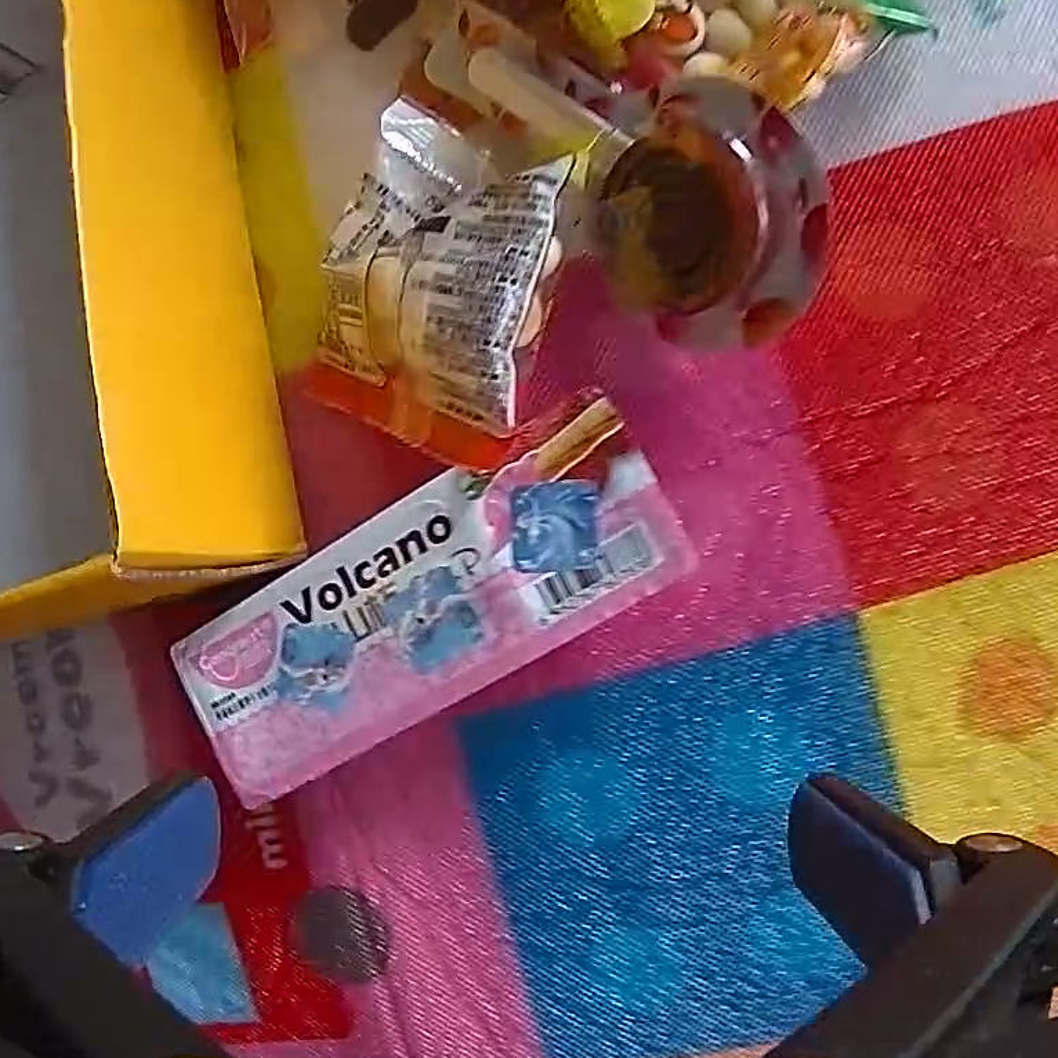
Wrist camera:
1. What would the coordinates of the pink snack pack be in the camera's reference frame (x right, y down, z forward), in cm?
(-0.6, 0.8, 21.9)
